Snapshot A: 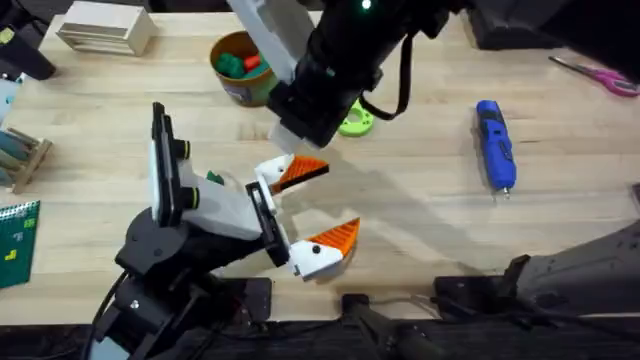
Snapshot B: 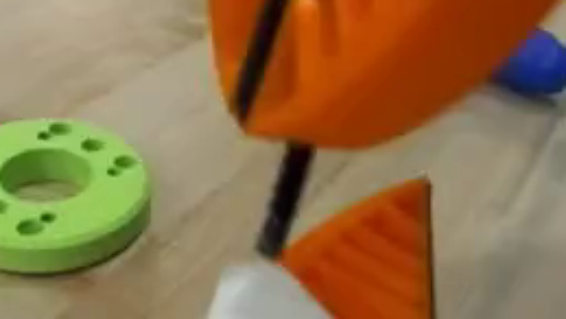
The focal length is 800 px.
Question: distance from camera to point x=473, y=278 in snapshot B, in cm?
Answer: 39.3 centimeters.

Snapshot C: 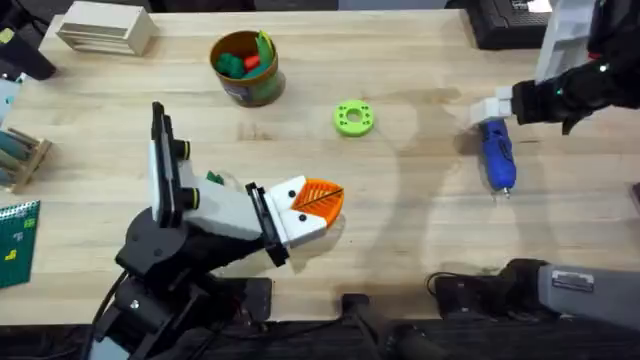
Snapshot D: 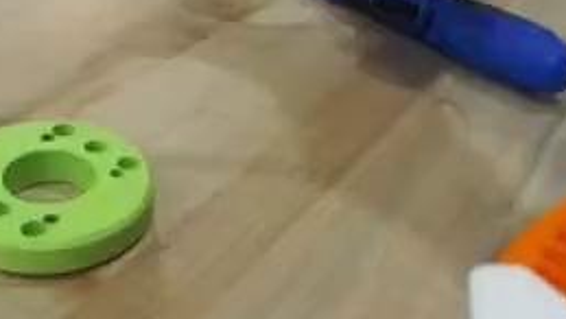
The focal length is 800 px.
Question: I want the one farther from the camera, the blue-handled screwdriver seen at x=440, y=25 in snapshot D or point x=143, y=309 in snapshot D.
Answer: The blue-handled screwdriver seen at x=440, y=25 in snapshot D.

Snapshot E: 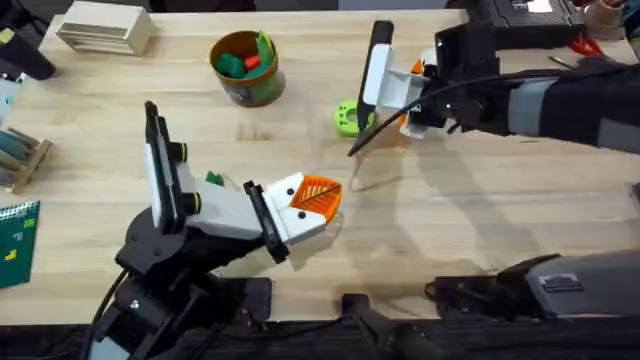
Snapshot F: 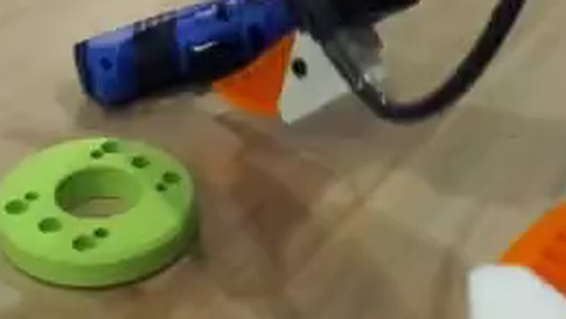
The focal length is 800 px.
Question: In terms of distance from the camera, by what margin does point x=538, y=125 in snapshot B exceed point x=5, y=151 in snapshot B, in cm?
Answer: 12.3 centimeters.

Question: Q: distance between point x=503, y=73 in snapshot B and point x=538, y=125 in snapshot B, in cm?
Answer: 4.5 centimeters.

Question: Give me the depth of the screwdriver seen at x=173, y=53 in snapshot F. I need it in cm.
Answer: 48.4 centimeters.

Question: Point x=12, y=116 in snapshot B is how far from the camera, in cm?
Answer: 44.7 centimeters.

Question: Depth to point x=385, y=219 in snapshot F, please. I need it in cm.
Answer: 42.2 centimeters.

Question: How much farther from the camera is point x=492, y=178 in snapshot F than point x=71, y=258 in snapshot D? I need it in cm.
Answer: 9.9 centimeters.

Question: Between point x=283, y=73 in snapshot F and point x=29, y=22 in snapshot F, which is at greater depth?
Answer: Point x=29, y=22 in snapshot F.

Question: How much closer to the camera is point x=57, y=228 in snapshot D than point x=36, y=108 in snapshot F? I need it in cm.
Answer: 11.7 centimeters.

